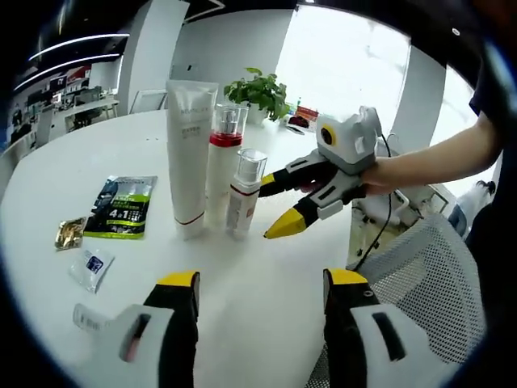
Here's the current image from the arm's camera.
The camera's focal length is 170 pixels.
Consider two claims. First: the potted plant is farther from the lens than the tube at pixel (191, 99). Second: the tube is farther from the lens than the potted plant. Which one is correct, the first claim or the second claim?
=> the first claim
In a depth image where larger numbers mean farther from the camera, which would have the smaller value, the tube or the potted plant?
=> the tube
